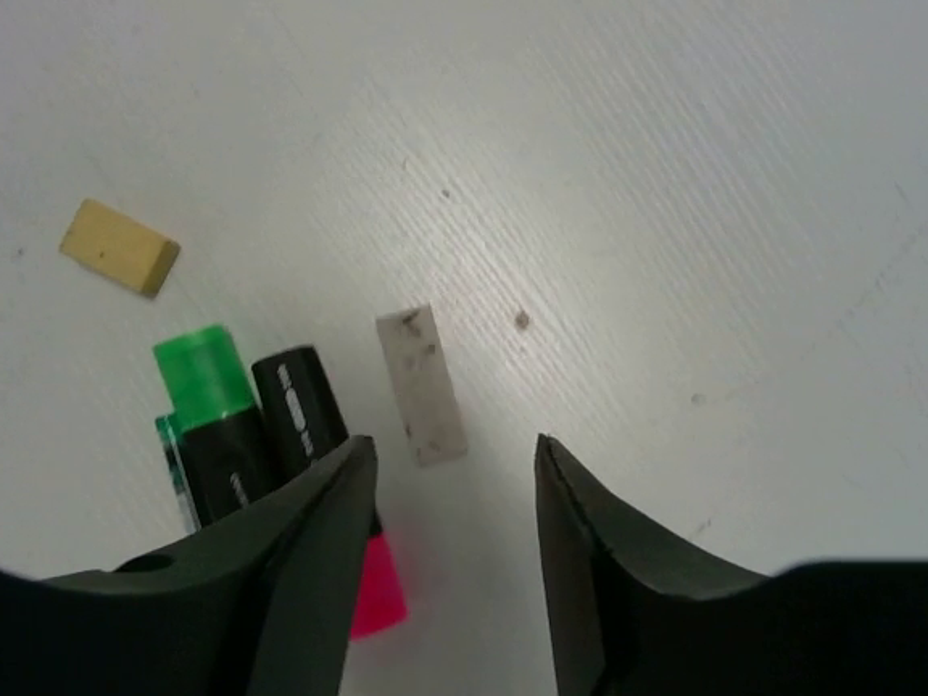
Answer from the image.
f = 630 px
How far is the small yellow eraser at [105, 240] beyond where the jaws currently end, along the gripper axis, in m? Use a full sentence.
Along the tool axis, the small yellow eraser at [105, 240] sits beyond the tool tip by 0.094m.

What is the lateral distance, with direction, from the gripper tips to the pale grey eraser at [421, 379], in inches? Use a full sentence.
The left/right displacement of the pale grey eraser at [421, 379] relative to the tool tip is 0.6in to the left.

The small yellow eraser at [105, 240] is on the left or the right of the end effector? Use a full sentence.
The lateral correction needed for the small yellow eraser at [105, 240] is to the left.

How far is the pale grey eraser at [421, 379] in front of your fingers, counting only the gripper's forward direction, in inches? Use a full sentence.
Along the tool axis, the pale grey eraser at [421, 379] sits beyond the tool tip by 2.4in.

